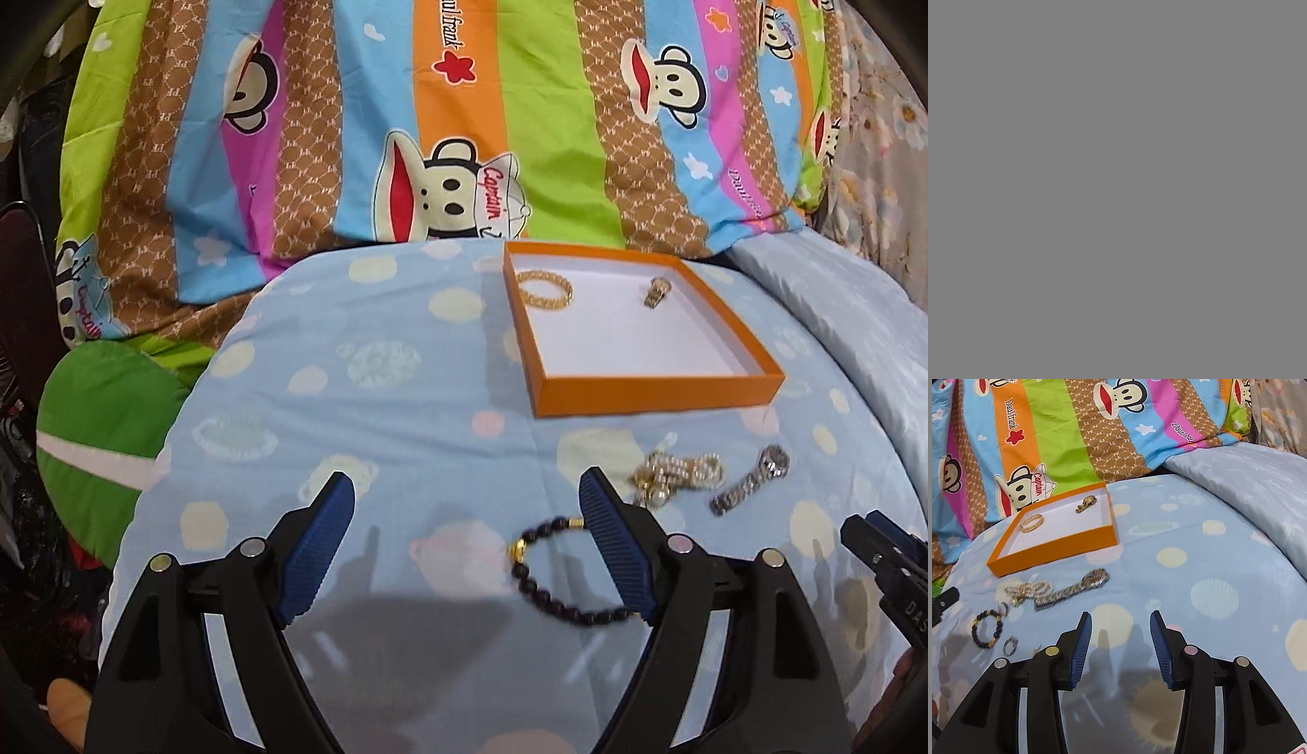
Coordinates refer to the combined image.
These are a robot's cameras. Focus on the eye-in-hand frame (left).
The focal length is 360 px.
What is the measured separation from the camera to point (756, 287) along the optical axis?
37.7cm

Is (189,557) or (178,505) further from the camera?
(178,505)

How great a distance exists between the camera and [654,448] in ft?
0.630

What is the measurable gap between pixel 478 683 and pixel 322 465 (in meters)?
0.141

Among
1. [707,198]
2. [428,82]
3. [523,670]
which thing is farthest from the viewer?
[707,198]

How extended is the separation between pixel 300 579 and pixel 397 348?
0.680 feet

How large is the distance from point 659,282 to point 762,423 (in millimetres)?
185

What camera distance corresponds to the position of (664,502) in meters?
0.164

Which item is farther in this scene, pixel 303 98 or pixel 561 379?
pixel 303 98

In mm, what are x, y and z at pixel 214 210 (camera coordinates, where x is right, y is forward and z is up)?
(-362, 385, 243)

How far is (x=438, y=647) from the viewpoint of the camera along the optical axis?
11.9 centimetres

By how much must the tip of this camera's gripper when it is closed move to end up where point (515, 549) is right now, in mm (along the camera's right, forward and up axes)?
(25, 21, -45)

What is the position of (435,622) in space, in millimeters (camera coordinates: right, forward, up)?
(-12, 128, -106)

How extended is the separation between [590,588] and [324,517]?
0.124 metres

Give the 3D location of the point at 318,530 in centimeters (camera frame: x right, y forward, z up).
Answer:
(-3.8, 8.2, -4.0)

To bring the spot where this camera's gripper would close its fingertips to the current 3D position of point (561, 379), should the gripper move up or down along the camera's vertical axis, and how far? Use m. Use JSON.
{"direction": "up", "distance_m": 0.034}

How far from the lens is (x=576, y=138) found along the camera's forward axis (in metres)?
0.425

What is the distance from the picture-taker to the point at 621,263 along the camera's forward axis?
13.91 inches

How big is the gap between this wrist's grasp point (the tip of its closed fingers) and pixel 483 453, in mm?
67

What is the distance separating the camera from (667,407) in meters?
0.209

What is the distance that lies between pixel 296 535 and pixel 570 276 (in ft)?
1.123

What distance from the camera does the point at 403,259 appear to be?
0.371m

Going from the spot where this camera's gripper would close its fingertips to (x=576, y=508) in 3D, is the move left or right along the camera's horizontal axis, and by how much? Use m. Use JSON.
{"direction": "right", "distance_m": 0.059}

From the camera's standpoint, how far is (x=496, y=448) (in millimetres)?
198

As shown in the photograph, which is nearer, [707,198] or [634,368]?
[634,368]

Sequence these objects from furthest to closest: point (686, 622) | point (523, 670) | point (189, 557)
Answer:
point (189, 557), point (523, 670), point (686, 622)

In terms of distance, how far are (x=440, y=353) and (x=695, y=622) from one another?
0.755ft
